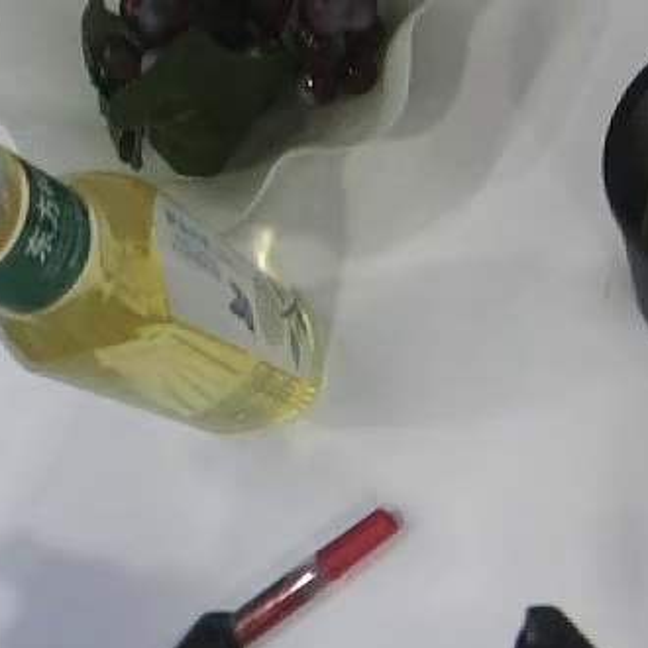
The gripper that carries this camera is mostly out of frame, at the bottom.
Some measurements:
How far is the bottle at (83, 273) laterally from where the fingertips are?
Approximately 7.9 cm left.
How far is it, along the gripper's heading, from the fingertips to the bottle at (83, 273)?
Looks like 17.2 cm.
